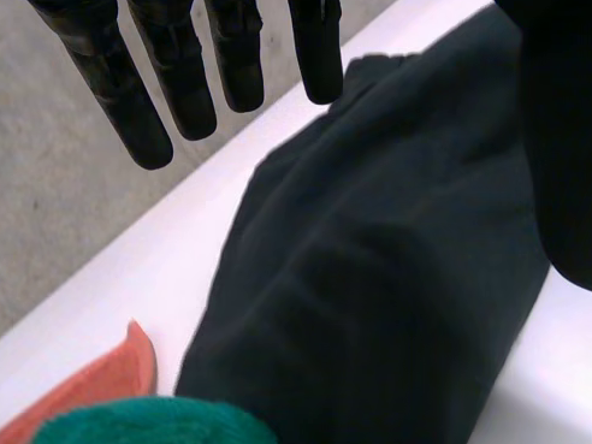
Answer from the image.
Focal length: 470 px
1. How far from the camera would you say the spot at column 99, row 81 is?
Maybe 119 mm.
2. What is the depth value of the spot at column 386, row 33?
Around 714 mm.
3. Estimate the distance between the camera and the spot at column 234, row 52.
It's about 145 mm away.
